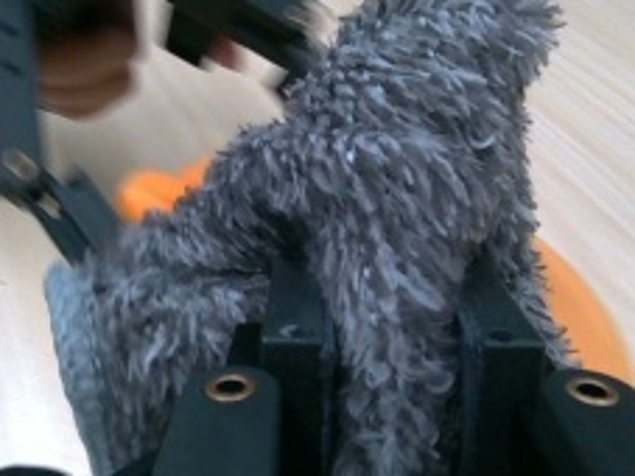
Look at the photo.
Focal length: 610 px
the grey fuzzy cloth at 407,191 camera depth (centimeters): 8.0
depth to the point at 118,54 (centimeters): 19.9
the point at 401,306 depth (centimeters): 7.8
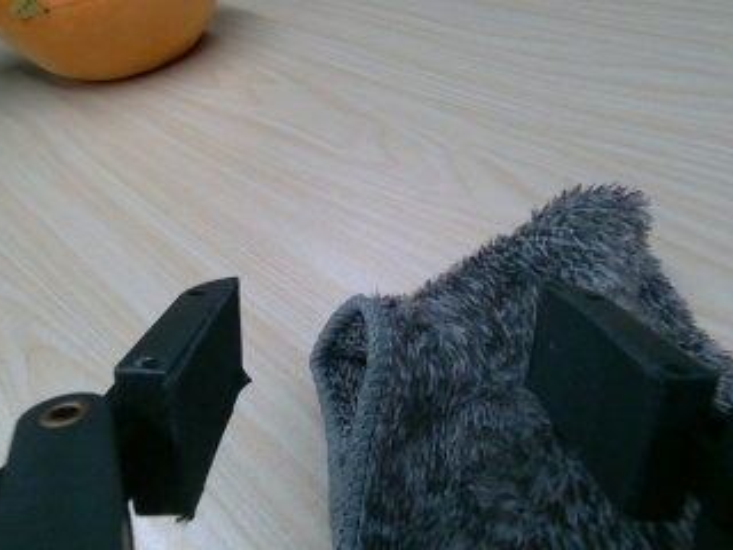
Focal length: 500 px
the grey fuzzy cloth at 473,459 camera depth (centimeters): 12.2
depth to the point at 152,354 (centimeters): 7.0
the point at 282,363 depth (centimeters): 16.9
